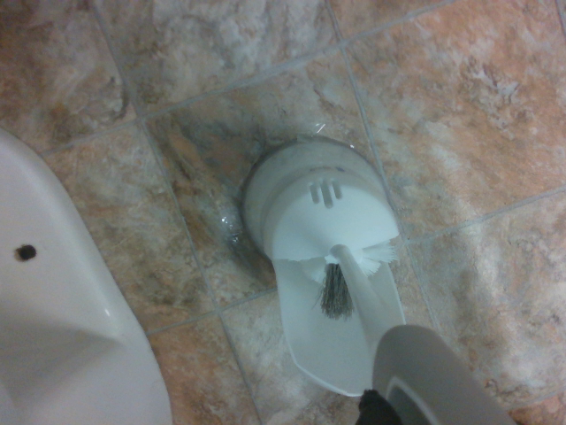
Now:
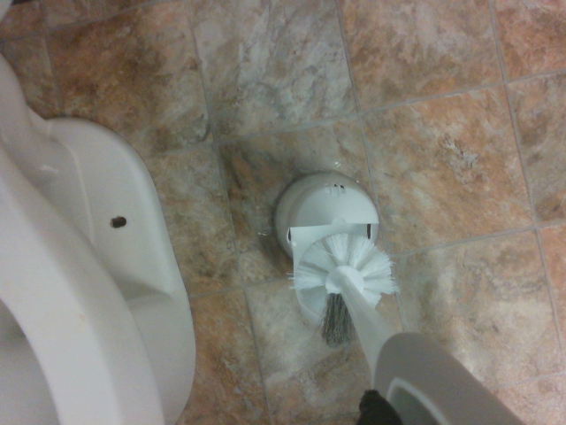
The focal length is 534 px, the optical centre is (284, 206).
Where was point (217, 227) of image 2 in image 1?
[167, 237]
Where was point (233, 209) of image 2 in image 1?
[185, 209]
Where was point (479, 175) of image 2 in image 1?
[522, 113]
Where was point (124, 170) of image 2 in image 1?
[15, 177]
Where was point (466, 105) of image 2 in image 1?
[496, 12]
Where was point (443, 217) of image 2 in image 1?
[476, 179]
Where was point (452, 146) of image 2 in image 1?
[481, 75]
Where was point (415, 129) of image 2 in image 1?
[425, 58]
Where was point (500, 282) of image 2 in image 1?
[558, 257]
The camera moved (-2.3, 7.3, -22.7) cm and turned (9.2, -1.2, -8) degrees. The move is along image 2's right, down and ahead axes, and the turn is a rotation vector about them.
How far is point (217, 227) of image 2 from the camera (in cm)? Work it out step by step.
Same point in image 1: (167, 237)
Lens distortion: small
Without the rotation = (167, 237) rotated by (-9.2, 1.2, 8) degrees = (167, 308)
Parallax in y = 308 − 227 = 81 px
Pixels from centre = 308 − 206 = 102 px
Depth = (focal length × move down − pixels from centre × move ahead) ÷ parallax = (534 × 7.3 − 102 × (-22.7)) ÷ 81 = (3898.2 − (-2315.4)) ÷ 81 = 6213.6 ÷ 81 = 76.7 cm
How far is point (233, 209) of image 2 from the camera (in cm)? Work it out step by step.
Same point in image 1: (185, 209)
Lens distortion: small
Without the rotation = (185, 209) rotated by (-9.2, 1.2, 8) degrees = (190, 282)
Parallax in y = 282 − 209 = 73 px
Pixels from centre = 282 − 206 = 76 px
Depth = (focal length × move down − pixels from centre × move ahead) ÷ parallax = (534 × 7.3 − 76 × (-22.7)) ÷ 73 = (3898.2 − (-1725.2)) ÷ 73 = 5623.4 ÷ 73 = 77.0 cm
